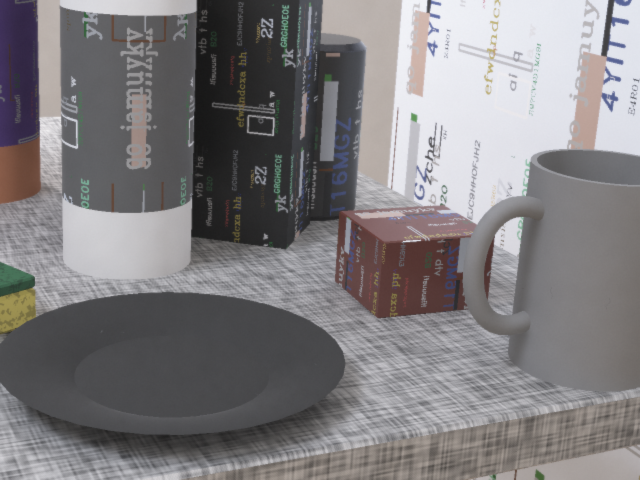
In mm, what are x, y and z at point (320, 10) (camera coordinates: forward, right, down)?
(715, 0, -147)

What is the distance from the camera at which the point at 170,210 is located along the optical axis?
2.104ft

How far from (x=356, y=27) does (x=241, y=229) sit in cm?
232.8

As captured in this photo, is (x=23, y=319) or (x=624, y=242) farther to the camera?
(x=23, y=319)

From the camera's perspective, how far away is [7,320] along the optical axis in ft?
1.819

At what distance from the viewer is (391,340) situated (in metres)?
0.578

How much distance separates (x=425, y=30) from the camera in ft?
3.751

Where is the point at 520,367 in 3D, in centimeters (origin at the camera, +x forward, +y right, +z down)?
(55.2, 9.9, 6.3)

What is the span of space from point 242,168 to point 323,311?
0.436 ft

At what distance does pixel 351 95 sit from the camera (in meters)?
0.752

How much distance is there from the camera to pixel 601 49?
2.958 feet

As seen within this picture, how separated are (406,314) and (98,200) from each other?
0.603 feet

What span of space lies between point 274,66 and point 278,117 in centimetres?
3.1

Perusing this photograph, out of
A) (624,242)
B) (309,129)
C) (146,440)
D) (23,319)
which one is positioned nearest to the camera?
(146,440)

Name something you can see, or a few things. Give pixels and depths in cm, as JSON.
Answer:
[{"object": "plate", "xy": [170, 363], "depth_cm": 52.5}, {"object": "mug", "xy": [569, 270], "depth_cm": 52.0}]

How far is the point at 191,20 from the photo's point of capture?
2.043ft

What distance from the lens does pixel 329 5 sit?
2.956 m
